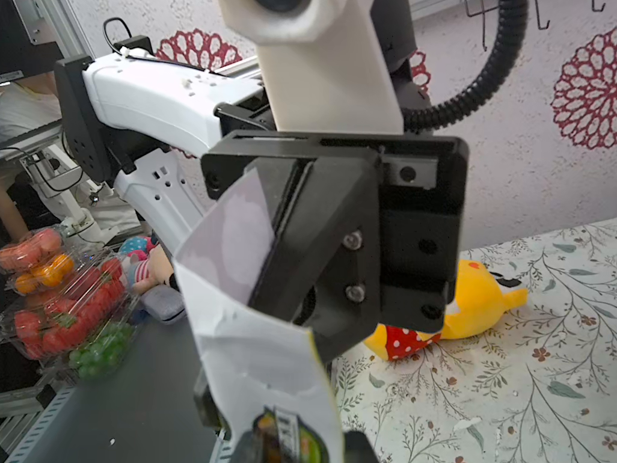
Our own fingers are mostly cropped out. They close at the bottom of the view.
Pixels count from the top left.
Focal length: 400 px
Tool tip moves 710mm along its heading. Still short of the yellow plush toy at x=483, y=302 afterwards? no
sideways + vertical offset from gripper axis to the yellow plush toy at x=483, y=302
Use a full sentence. To line the gripper up with the yellow plush toy at x=483, y=302 in its own frame, it should move 211mm right and 203mm down.
